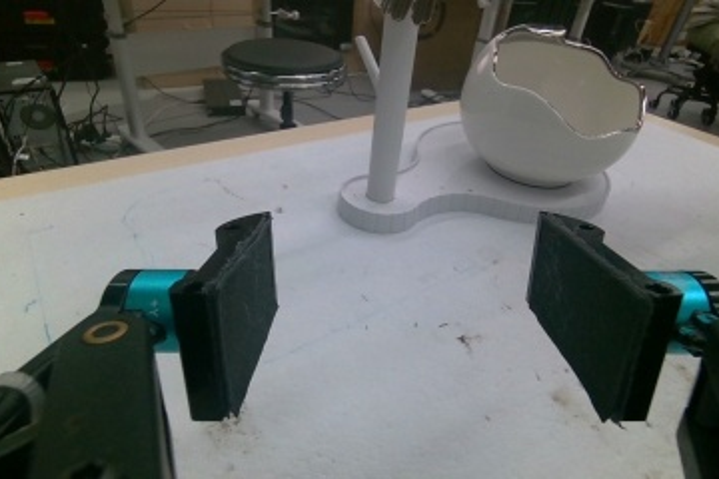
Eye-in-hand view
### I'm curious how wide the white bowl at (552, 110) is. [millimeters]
124 millimeters

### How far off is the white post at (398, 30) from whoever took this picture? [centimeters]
23.4 centimeters

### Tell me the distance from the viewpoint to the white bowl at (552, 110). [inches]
11.1 inches

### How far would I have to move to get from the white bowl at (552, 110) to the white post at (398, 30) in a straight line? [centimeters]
11.8 centimeters

